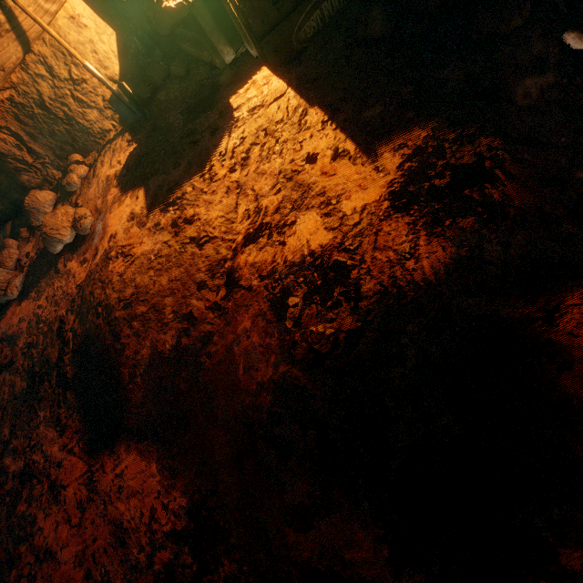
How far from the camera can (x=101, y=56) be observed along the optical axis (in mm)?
2559

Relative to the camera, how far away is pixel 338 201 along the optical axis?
145cm

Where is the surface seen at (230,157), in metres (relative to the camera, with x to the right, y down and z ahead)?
(-0.41, -0.92, 2.00)

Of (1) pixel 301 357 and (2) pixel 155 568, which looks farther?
(2) pixel 155 568

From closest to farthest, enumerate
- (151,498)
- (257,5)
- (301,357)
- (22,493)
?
(301,357) → (151,498) → (257,5) → (22,493)

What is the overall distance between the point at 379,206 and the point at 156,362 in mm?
1467

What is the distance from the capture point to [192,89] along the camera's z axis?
250 centimetres

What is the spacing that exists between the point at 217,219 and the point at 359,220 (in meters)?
0.99

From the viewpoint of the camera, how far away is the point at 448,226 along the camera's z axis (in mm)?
1193

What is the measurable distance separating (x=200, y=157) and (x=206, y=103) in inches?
22.1

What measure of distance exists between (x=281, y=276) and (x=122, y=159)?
221 centimetres

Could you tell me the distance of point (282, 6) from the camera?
5.85 ft

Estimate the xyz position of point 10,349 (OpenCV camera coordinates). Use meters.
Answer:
(-2.74, 0.56, 2.84)

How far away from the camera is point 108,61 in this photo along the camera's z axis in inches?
102

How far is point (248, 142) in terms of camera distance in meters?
1.95

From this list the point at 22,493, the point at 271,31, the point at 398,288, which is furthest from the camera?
the point at 22,493

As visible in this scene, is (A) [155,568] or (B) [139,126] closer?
(A) [155,568]

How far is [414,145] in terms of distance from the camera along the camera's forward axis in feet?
4.39

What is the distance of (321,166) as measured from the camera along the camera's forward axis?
1535 millimetres

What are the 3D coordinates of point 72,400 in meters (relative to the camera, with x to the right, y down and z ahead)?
(-1.64, 0.82, 2.18)

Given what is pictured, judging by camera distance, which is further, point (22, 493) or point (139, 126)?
point (139, 126)

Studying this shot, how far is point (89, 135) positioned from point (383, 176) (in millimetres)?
3114

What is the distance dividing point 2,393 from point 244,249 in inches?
108
